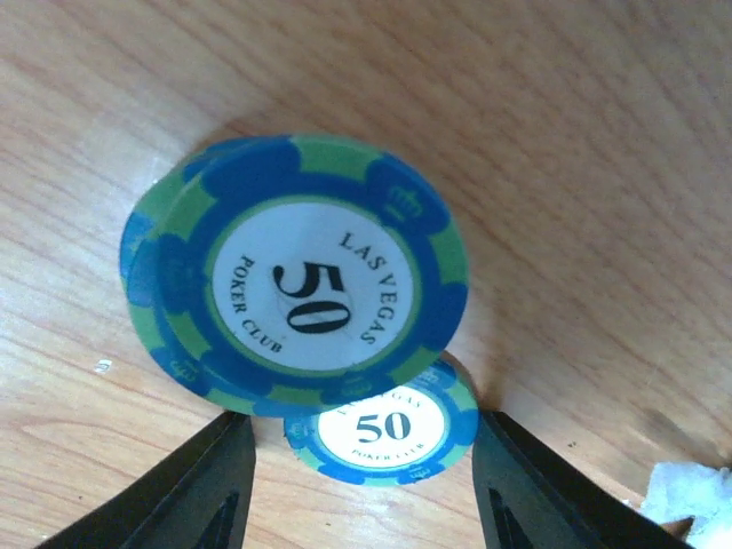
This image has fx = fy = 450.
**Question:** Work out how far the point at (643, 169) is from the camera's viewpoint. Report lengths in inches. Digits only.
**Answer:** 2.6

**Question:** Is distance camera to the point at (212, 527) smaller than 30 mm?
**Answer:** no

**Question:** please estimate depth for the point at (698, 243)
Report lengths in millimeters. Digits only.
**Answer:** 72

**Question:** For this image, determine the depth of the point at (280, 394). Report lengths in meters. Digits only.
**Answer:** 0.066

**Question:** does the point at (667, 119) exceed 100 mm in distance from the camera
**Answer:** no

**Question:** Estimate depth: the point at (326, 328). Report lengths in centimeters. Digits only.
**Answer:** 6.0

